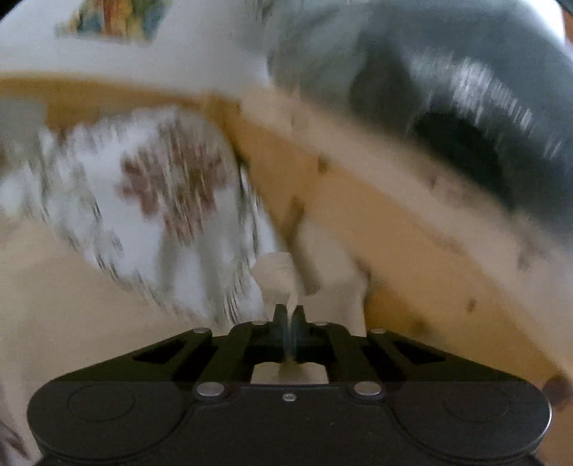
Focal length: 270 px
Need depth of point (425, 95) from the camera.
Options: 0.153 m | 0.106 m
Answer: 0.153 m
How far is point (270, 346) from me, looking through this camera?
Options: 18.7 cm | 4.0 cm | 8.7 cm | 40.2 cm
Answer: 8.7 cm
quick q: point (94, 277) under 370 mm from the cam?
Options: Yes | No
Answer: Yes
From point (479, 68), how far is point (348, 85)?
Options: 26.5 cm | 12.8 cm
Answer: 12.8 cm
